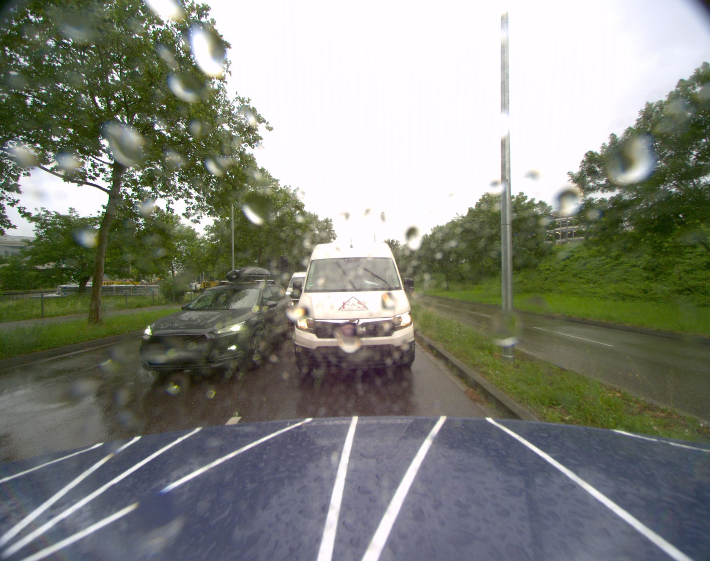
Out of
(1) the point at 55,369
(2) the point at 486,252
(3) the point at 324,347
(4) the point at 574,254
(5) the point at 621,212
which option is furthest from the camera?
(4) the point at 574,254

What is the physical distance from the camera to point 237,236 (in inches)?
887

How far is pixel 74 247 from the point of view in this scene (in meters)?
22.4

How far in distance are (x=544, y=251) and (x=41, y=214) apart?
42.4 metres

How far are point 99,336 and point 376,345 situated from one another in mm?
9232

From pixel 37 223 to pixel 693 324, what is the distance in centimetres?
4179

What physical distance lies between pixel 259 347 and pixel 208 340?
3.89ft

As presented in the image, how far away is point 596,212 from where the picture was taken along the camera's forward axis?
1040 cm

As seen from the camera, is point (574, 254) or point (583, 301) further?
point (574, 254)

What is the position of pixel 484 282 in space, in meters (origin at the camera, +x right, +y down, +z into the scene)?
(19.08, 0.39, 38.54)

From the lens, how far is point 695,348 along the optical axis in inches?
285

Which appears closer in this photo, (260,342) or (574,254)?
(260,342)

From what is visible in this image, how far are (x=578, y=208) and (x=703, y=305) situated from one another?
7.38m

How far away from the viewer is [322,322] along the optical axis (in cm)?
388

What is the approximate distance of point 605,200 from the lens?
10429 mm

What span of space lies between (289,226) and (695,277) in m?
26.8

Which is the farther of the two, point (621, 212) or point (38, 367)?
point (621, 212)

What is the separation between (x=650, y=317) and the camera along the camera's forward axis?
10838 mm

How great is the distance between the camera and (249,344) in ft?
15.3

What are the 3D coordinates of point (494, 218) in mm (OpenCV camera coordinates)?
(11988, -5301, 22520)

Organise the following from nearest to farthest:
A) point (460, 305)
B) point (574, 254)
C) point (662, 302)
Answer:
point (662, 302) → point (460, 305) → point (574, 254)

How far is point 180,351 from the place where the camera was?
4.05m

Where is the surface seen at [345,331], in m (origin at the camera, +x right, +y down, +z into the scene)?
(-0.14, 0.75, 3.77)
